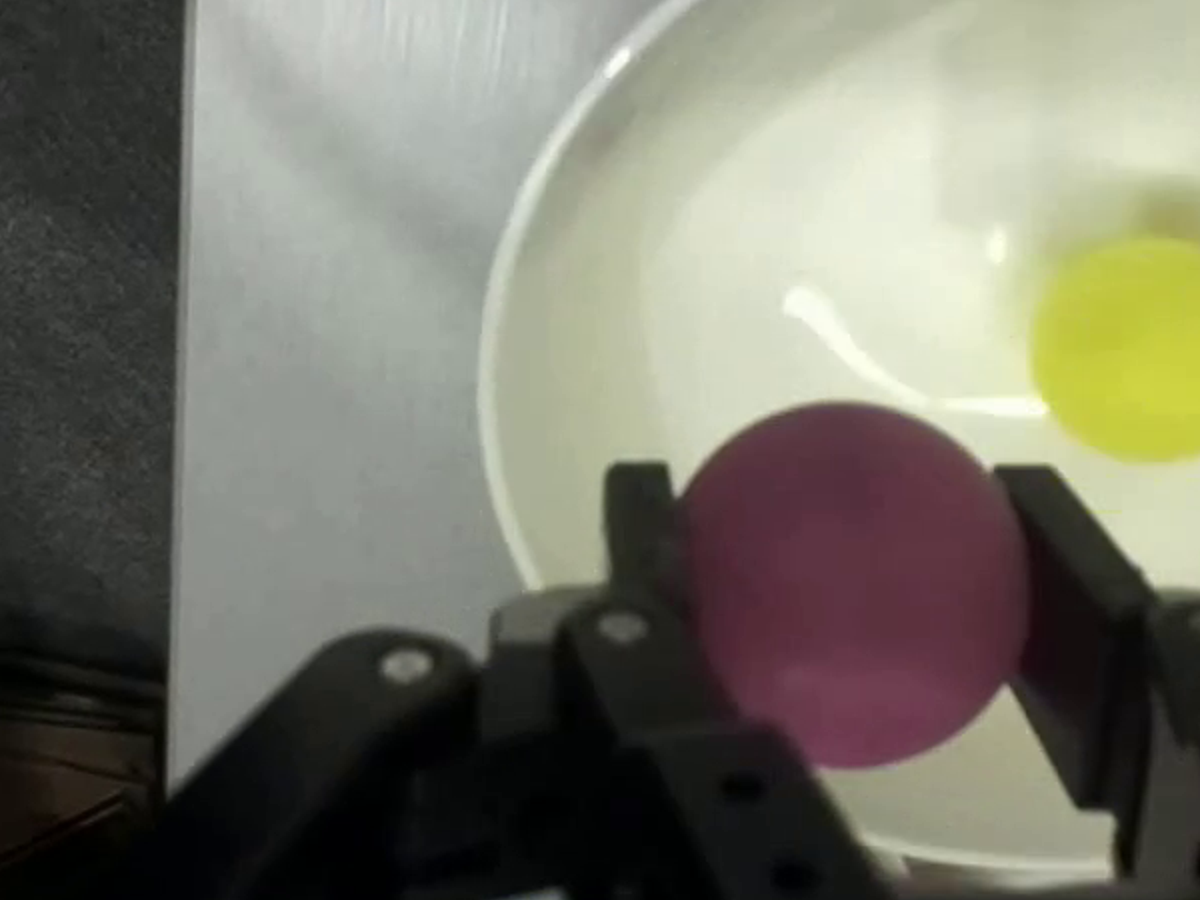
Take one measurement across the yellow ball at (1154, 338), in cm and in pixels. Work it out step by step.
Physical span ≈ 3.9 cm
Edges: (1154, 235), (1154, 463)
Span in pixels = 463 - 235 = 228 px
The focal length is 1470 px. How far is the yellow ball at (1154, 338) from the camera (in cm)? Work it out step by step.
Depth = focal length * physical span / span in pixels = 1470 * 3.9 / 228 = 25.1 cm
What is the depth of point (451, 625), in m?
0.350
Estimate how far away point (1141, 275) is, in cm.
24.6
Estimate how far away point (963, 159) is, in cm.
26.0
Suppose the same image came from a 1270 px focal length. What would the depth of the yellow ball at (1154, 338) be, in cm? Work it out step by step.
Depth = focal length * physical span / span in pixels = 1270 * 3.9 / 228 = 21.7 cm
